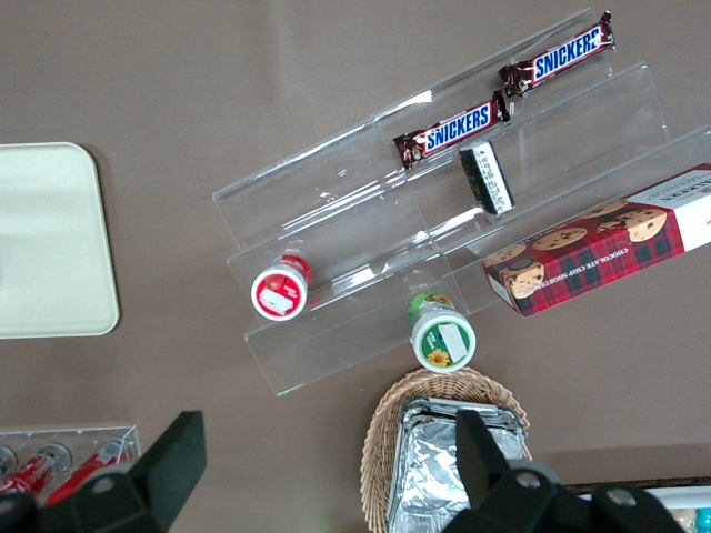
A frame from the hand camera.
is the camera less than 40 cm away from pixel x=158, y=207
Yes or no?
Answer: No
Tell me the distance between the camera and pixel x=356, y=134.
Answer: 54.4 cm
For the log: distance between pixel x=356, y=134 and pixel x=316, y=17?
Answer: 14.1 cm
how far away is pixel x=579, y=371 from the camera in this shot
Answer: 61.9 cm
How far away from the viewer does pixel x=316, y=17 sit?
Answer: 52.1 cm
What distance is pixel x=260, y=445 from the camera at?
Answer: 64.5 cm
I'd like to know which is nearer the camera: pixel x=264, y=389 or pixel x=628, y=172.
Answer: Pixel x=628, y=172
